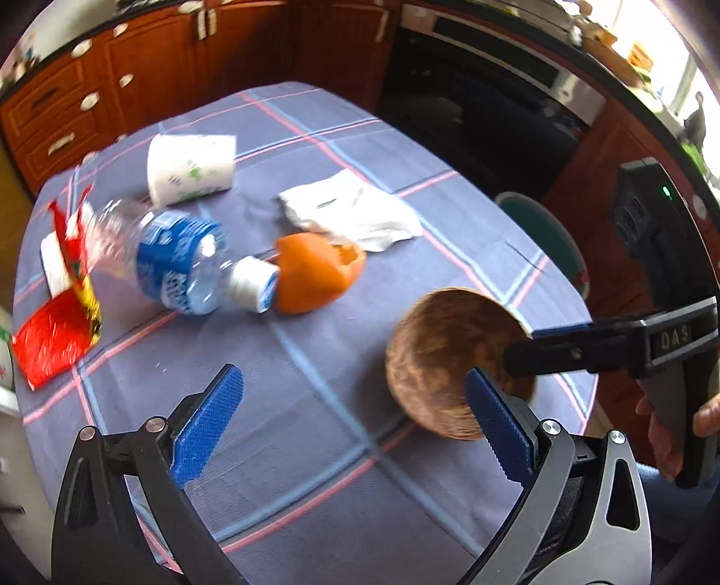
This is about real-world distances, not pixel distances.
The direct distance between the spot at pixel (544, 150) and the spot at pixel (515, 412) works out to sixty-seven centimetres.
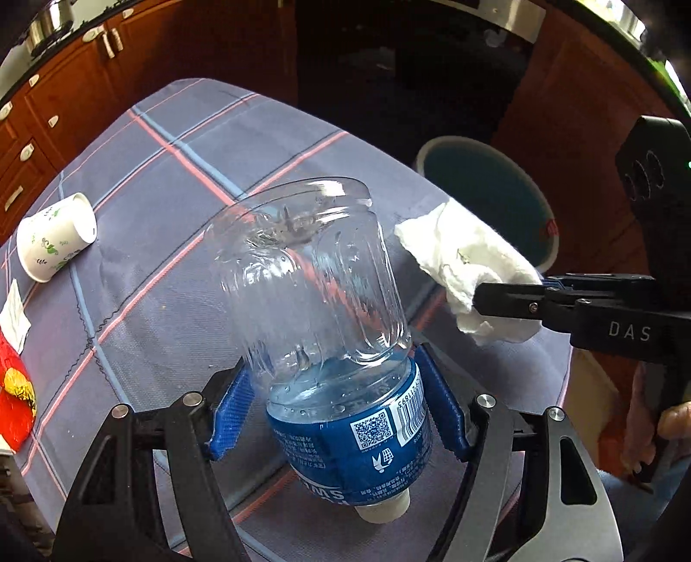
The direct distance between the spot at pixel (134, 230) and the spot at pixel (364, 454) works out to twenty-four centimetres.
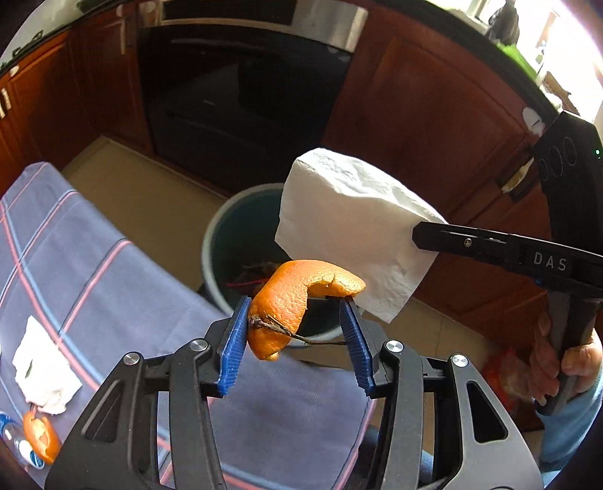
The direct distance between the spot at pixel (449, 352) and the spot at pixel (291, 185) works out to eighty-eight centimetres.
